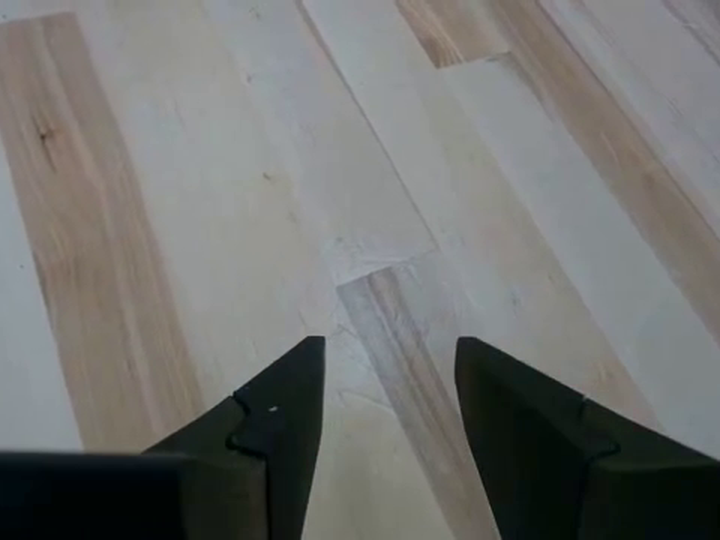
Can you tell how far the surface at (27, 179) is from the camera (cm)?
around 17 cm

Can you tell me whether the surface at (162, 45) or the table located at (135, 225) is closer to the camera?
the table located at (135, 225)

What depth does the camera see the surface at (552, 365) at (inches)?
around 7 in

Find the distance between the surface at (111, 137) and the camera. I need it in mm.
around 179 mm

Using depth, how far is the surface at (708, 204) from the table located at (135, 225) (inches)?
around 10 in

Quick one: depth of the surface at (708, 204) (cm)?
around 22 cm

